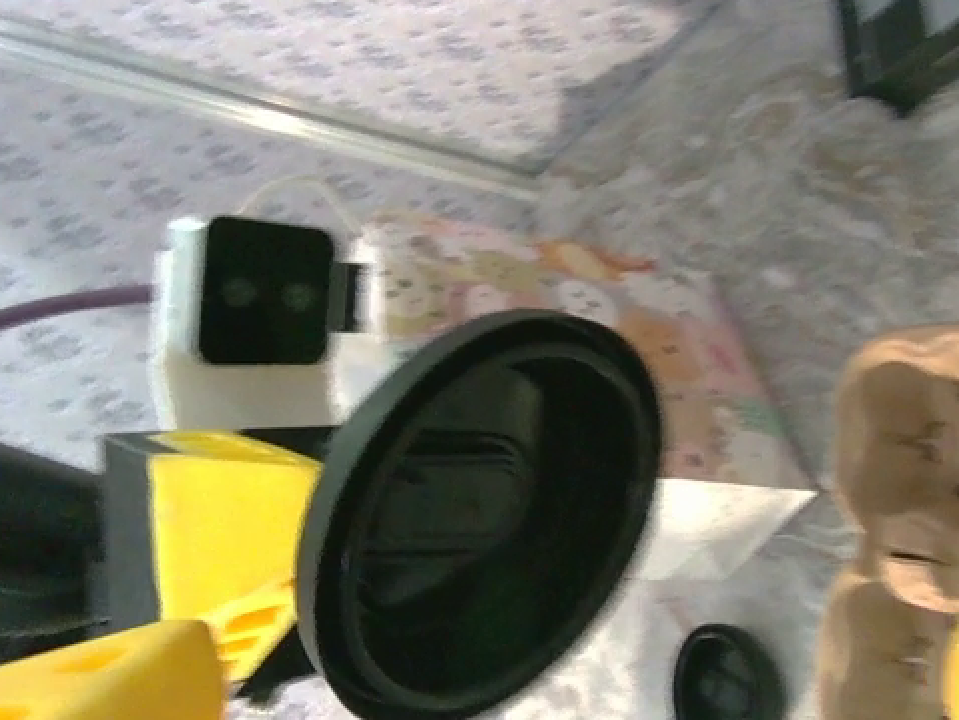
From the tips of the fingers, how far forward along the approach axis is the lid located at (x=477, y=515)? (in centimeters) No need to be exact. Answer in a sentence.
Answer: Ignoring sideways offset, the lid located at (x=477, y=515) is ahead of the fingertips along the gripper's pointing direction by 7 centimeters.
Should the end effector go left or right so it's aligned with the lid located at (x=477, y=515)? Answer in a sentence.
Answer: Horizontally, the lid located at (x=477, y=515) is offset from the gripper to the left.
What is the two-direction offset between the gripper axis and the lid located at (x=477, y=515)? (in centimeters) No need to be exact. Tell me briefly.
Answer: It's 2 centimeters left and 3 centimeters down.
